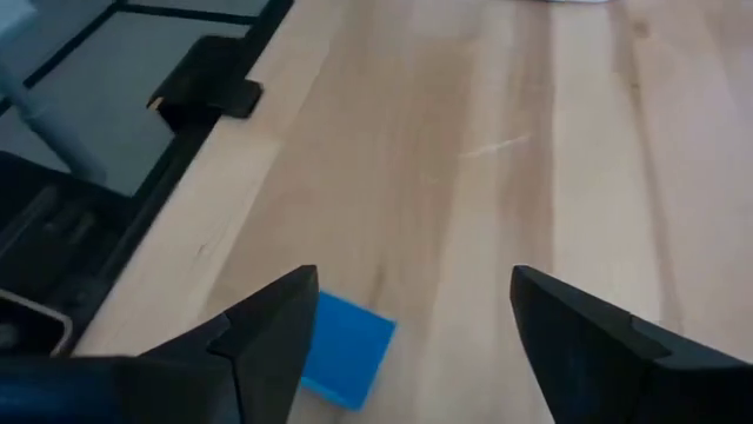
Up or down from the gripper's aim in the wrist cam: how far to the blue block? (in centimeters) Positive means down. Answer: 3.0
is the blue block on the gripper's right side Answer: Nope.
fingertips to the blue block, forward component along the approach axis only? (in centimeters) Answer: 0.6
